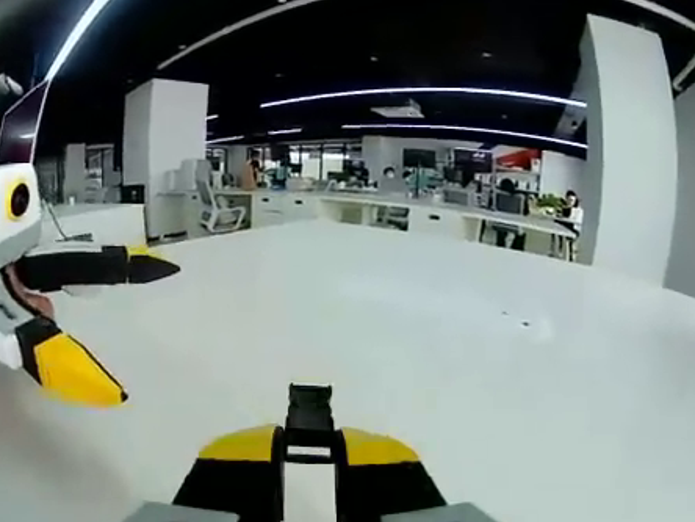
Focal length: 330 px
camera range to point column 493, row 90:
382.0 centimeters
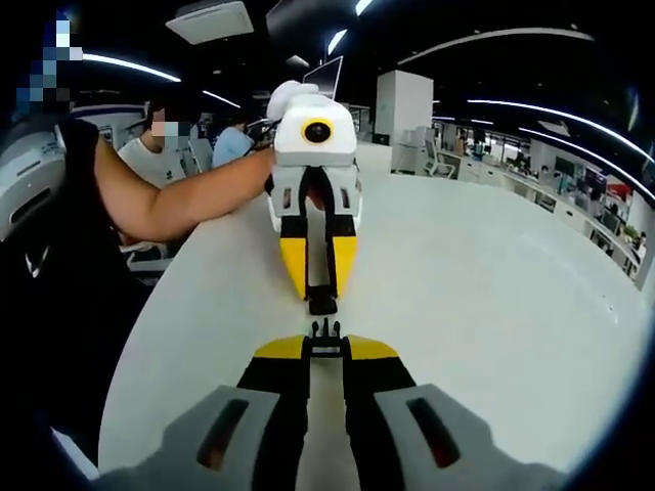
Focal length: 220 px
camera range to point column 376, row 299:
19.0 centimeters
